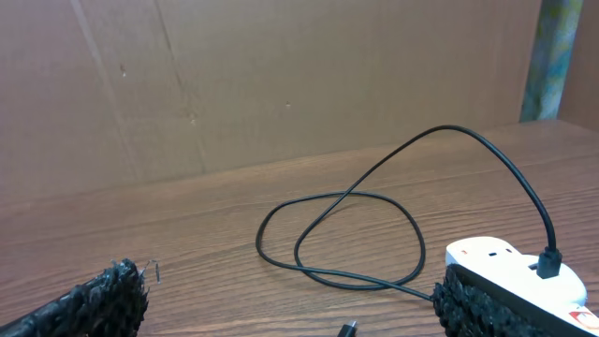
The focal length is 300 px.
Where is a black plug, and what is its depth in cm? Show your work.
Location: (549, 257)
Opposite edges: (546, 278), (552, 251)
Size in the image = √((552 - 546)² + (278 - 251)²) = 28 px
Physical size ≈ 1.4 cm
Depth = focal length · physical size / size in the image = 300 · 1.4 / 28 = 15.0 cm
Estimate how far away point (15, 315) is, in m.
0.36
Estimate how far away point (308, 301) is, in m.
0.30
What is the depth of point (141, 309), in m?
0.09
